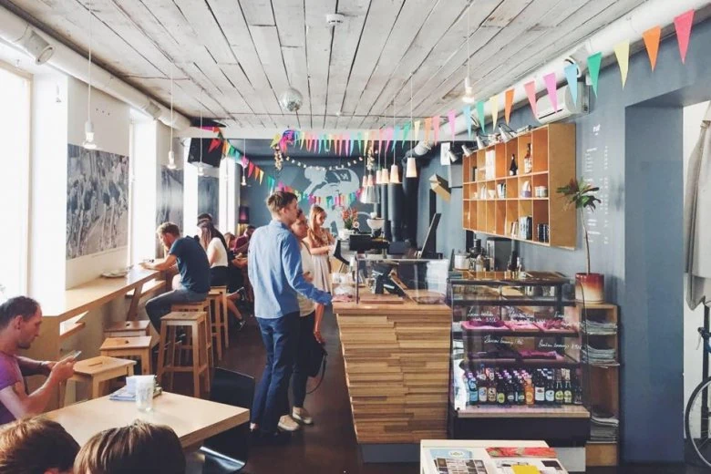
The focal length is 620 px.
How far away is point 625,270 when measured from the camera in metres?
3.88

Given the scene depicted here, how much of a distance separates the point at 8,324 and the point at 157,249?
5036 mm

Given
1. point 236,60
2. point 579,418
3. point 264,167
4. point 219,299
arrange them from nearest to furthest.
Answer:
point 579,418 → point 236,60 → point 219,299 → point 264,167

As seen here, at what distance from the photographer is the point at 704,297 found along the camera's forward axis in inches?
159

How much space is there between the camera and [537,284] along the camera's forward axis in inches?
145

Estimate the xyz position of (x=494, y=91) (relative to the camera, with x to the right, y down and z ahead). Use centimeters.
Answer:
(140, -146, 619)

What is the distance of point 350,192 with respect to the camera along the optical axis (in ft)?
51.1

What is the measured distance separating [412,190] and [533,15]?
32.0 ft

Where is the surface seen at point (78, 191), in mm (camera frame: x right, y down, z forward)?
(-2350, -383, 5234)

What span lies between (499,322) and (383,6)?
1.98 metres

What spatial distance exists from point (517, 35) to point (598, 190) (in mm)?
1189

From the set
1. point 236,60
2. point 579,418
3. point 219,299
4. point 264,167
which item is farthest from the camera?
point 264,167

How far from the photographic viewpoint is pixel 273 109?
7.52 meters

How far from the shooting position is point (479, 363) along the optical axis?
3654mm

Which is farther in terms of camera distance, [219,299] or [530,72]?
[219,299]

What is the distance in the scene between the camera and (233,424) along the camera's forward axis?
2410 mm

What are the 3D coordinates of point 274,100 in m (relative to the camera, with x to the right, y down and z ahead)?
(-0.89, -1.51, 6.83)

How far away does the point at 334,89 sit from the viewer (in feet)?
20.3

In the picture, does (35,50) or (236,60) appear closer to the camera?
(35,50)

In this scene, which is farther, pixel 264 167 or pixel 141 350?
pixel 264 167

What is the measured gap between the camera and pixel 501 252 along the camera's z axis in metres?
6.67

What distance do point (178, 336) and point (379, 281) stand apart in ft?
12.0

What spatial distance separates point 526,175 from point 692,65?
211 centimetres
